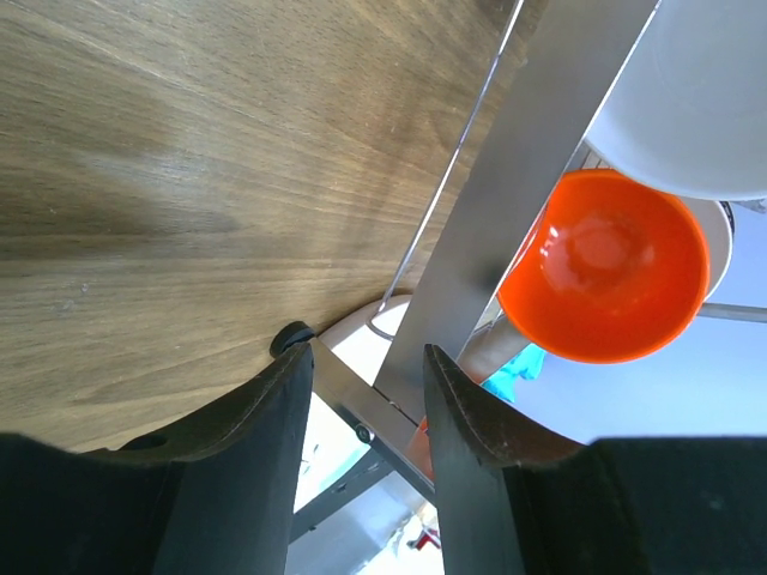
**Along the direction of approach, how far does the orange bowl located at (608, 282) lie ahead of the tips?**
9.6 centimeters or so.

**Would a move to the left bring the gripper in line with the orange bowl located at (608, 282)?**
no

